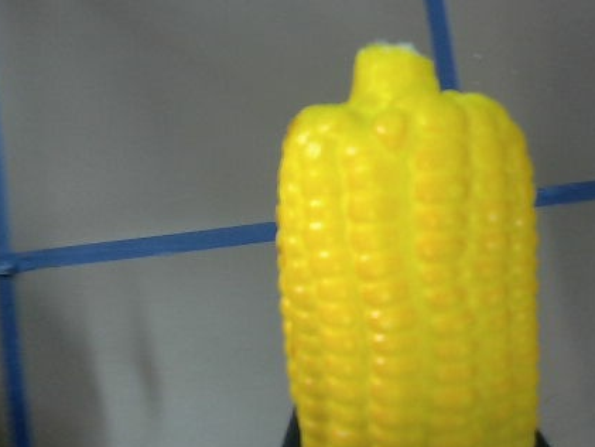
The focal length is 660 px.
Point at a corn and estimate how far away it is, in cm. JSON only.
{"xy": [406, 241], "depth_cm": 11.2}
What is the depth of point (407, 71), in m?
0.122
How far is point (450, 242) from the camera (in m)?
0.113
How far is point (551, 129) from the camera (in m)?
0.325
